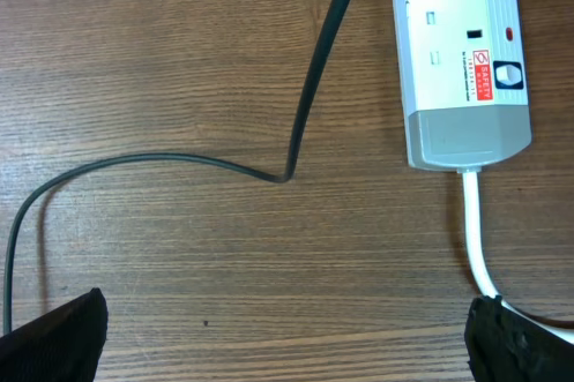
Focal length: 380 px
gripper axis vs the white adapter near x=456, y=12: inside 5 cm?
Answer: No
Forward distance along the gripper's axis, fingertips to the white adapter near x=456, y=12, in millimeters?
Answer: Approx. 149 mm
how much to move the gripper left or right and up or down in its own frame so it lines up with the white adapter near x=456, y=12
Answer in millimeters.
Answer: Right: 91 mm, then up: 69 mm
